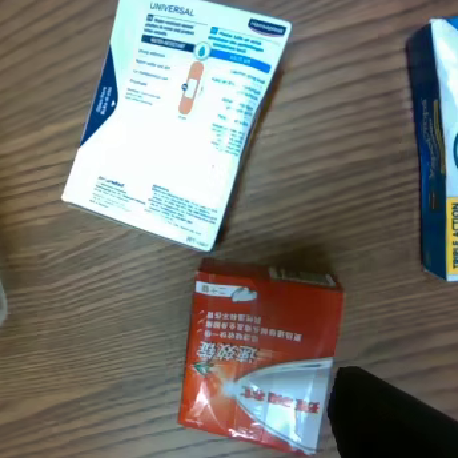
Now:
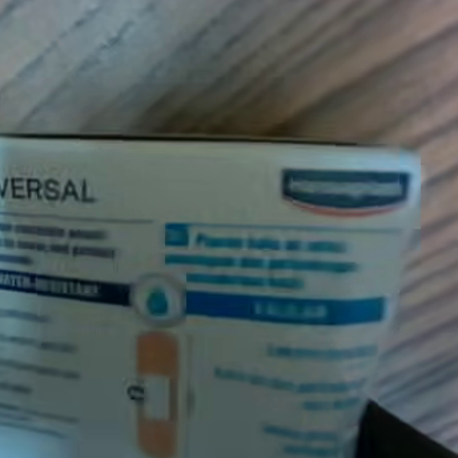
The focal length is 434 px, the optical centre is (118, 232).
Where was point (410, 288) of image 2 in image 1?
[322, 134]
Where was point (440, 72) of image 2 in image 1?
[356, 40]
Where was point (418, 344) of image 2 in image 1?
[319, 163]
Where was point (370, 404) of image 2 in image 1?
on the gripper
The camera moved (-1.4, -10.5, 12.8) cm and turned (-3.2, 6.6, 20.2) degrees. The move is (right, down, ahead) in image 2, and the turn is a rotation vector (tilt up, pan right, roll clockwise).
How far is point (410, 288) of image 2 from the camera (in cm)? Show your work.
Match in image 1: (322, 134)
Lens distortion: small
Without the rotation = (322, 134) rotated by (3.2, -6.6, -20.2) degrees = (219, 58)
Disparity in y = 58 - 288 = -230 px
Pixels from centre = 58 - 232 = -174 px
Depth = (focal length × move down - pixels from centre × move ahead) / disparity = (434 × (-10.5) - (-174) × 12.8) / (-230) = (-4557 - (-2227.2)) / (-230) = -2329.8 / (-230) = 10.1 cm
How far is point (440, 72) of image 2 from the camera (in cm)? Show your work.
Match in image 1: (356, 40)
Lens distortion: small
Without the rotation = (356, 40) rotated by (3.2, -6.6, -20.2) degrees = (220, -41)
Disparity in x = 220 - 440 = -220 px
Pixels from centre = 220 - 118 = 102 px
Depth = (focal length × move right - pixels from centre × move ahead) / disparity = (434 × (-1.4) - 102 × 12.8) / (-220) = (-607.6 - 1305.6) / (-220) = -1913.2 / (-220) = 8.7 cm
